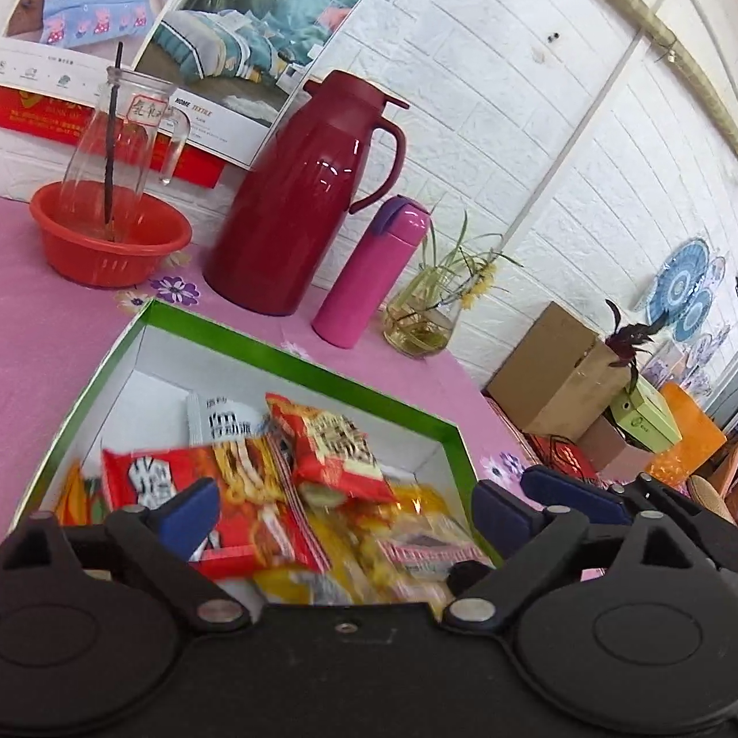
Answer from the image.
Input: Hey, how wide's the pink flask at x=371, y=272? Tell me briefly.
Output: About 0.062 m.
Input: The pink flask at x=371, y=272 and the plant at x=423, y=324: which of them is farther from the lens? Answer in a sentence.
Output: The plant is farther.
Input: Camera-wise, the red packet at x=333, y=445 or the dark red thermos jug at x=308, y=192, which is closer? Tell me briefly.
Output: The red packet, I think.
Input: How far does the red basin at x=106, y=244 lie from the point of view of this shot? Tell me briefly.
Output: Estimated at 0.320 m.
